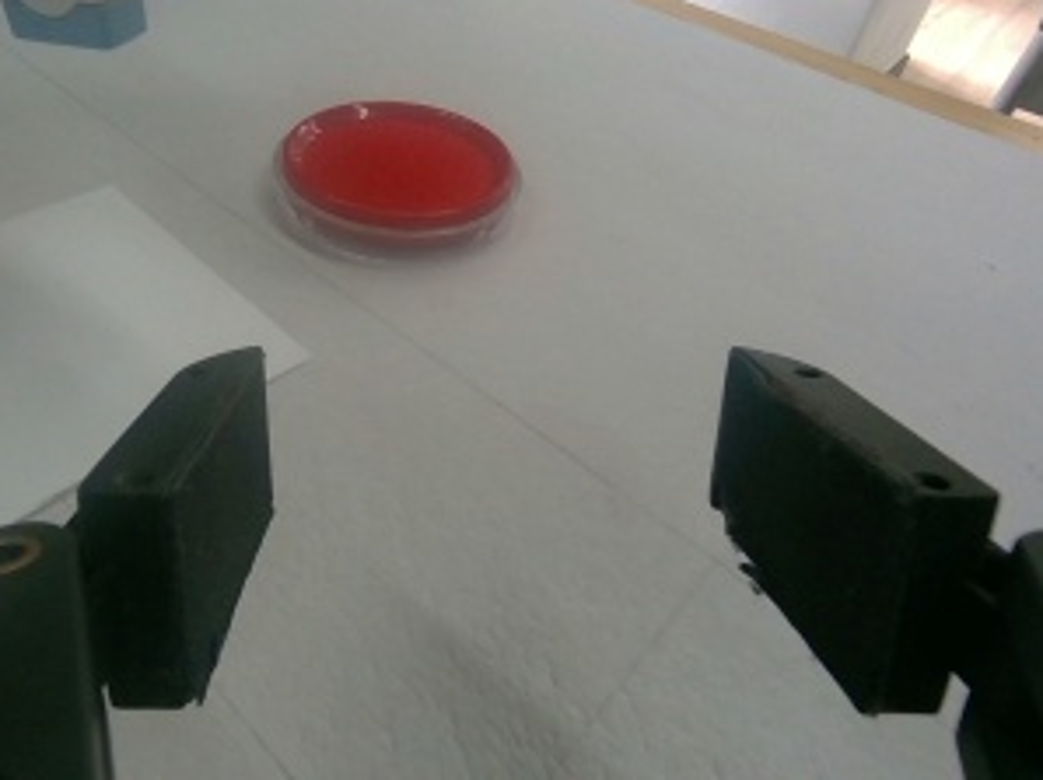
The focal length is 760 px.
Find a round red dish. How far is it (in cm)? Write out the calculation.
Position in the image: (397, 176)
Endpoints: (278, 174), (516, 174)
Size in pixels = 516 - 278 = 238 px
Real size ~ 7.5 cm
Distance from the camera = focal length * real size / size in pixels = 760 * 7.5 / 238 = 23.9 cm
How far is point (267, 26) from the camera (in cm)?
35.1
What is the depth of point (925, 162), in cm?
30.9
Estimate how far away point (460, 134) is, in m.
0.263
